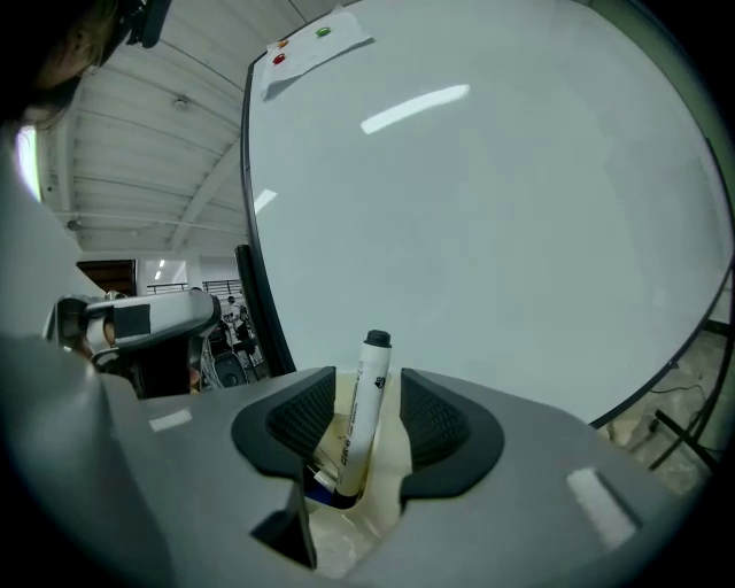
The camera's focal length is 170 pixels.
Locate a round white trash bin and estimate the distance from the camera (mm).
No round white trash bin in view, so I can't say.
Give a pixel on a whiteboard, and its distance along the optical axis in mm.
(493, 207), 100 millimetres
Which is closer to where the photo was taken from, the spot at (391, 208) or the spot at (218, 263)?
The spot at (391, 208) is nearer.
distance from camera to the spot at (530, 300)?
Roughly 96 millimetres from the viewpoint.
